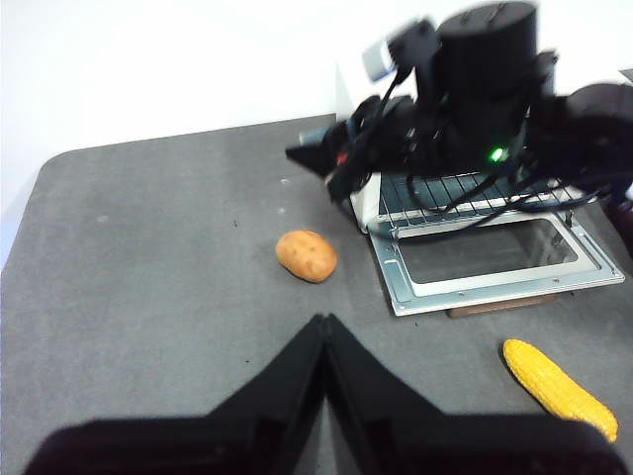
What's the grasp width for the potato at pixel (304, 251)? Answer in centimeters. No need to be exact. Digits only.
9
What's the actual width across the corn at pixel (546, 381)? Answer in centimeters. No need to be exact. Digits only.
4
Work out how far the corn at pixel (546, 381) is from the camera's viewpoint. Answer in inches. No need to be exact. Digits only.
19
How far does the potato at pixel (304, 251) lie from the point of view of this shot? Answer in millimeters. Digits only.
597
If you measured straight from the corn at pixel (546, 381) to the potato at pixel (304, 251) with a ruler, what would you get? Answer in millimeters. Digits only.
318
